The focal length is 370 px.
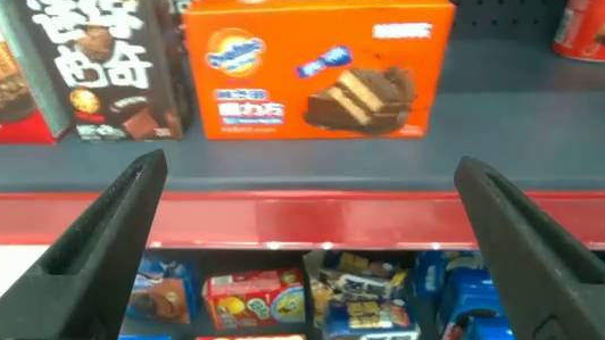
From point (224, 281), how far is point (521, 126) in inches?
18.22

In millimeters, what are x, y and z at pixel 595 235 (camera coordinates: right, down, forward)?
(195, 44, 256)

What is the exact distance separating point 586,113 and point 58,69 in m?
0.43

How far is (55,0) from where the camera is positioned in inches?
9.39

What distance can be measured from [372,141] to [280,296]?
0.38 meters

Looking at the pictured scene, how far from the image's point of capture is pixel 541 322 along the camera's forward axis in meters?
0.08

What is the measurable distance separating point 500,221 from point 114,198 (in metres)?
0.10

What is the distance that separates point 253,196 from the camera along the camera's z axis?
0.818ft

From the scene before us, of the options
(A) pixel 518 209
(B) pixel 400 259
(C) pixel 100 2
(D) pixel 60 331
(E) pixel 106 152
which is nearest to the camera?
(D) pixel 60 331

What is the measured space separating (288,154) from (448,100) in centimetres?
16.6

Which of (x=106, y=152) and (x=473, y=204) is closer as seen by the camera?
(x=473, y=204)

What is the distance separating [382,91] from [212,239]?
6.41 inches

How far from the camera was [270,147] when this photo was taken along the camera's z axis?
0.29 meters

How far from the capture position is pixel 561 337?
0.08 meters

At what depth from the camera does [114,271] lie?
8.5 centimetres

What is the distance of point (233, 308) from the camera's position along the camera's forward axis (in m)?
0.59

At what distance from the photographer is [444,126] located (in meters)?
0.31

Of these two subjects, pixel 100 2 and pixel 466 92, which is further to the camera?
pixel 466 92

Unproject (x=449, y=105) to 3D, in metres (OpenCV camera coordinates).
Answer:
(0.132, -0.058, 0.344)

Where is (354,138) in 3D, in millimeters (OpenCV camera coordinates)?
(41, -25, 300)

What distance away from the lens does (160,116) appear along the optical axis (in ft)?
0.94

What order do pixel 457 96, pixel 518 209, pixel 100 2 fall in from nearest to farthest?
pixel 518 209, pixel 100 2, pixel 457 96
